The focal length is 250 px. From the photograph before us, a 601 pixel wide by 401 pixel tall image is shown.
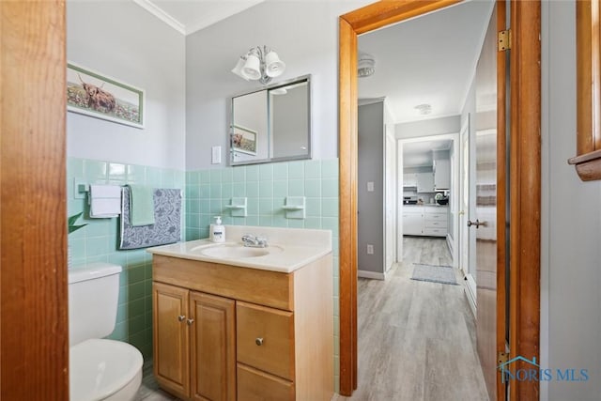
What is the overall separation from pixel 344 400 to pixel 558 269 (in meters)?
1.18

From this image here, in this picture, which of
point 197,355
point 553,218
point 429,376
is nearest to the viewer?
point 553,218

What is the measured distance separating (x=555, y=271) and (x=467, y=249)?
8.86 feet

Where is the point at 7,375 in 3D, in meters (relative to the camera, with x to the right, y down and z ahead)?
(-0.33, 0.20, 0.29)

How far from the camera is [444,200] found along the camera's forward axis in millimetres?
7082

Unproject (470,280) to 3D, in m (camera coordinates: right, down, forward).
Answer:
(1.84, 0.86, 2.75)

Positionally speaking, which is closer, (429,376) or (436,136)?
(429,376)

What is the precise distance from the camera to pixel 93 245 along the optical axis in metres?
1.47

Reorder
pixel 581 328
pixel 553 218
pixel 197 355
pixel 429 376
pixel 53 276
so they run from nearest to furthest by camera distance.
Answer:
pixel 53 276 < pixel 581 328 < pixel 553 218 < pixel 197 355 < pixel 429 376

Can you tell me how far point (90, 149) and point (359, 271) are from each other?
3.21 m

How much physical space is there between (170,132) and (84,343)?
1.39 meters

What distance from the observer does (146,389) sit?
1483 mm

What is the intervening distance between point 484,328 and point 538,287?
71 cm

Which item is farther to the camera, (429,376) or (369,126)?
(369,126)

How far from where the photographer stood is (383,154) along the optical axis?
3.47 m

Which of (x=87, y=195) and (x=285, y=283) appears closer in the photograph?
(x=285, y=283)

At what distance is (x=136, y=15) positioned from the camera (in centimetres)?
169

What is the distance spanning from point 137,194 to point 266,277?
1087 millimetres

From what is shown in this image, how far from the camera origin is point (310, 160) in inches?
59.7

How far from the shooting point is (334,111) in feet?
4.77

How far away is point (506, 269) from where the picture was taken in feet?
3.94

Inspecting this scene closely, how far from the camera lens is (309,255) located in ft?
4.03

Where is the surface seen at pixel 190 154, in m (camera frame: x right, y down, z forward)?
(-0.87, -0.36, 2.01)
